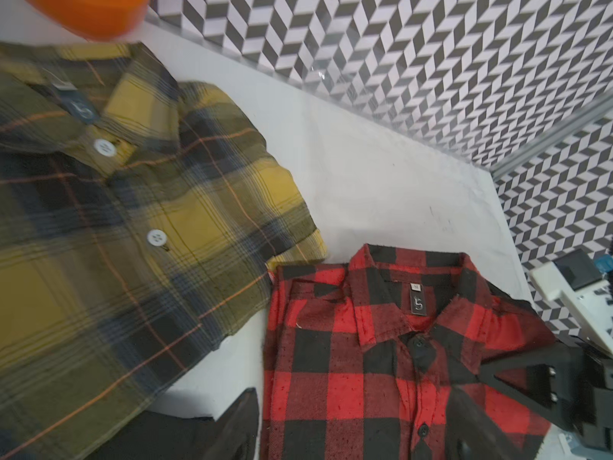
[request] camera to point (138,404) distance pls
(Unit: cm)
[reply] The camera sees point (138,404) at a depth of 18.0 cm.
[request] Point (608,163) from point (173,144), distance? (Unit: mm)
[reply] Measured in 3D, the distance from point (608,163) to point (173,144) is 829 mm.
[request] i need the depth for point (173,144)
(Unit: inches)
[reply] The distance from the camera to point (173,144) is 9.7 in.
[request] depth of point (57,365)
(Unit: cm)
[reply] In camera coordinates, point (57,365) has a depth of 16.6 cm.
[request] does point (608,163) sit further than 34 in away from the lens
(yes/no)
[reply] no
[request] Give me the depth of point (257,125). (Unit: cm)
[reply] The range from the camera to point (257,125) is 38.2 cm.
